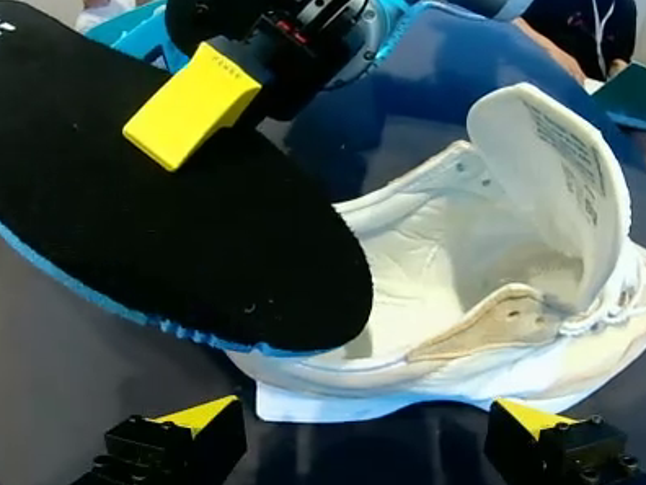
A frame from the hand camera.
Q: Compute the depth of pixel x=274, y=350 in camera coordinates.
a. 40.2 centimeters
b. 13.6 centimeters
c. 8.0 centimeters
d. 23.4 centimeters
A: c
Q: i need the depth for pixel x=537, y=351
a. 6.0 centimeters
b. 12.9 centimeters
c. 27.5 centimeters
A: b
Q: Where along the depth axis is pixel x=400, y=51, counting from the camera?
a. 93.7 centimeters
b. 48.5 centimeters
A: b
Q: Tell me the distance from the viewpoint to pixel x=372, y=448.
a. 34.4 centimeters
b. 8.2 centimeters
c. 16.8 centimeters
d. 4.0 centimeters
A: c
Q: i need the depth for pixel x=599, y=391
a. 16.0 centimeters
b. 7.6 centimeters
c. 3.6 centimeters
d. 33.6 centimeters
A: a
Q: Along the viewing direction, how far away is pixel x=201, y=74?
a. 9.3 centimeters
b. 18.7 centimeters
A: a
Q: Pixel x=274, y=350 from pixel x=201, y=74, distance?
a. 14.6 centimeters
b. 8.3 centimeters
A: b
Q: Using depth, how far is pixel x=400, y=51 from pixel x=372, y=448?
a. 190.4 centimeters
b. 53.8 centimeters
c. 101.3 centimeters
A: b
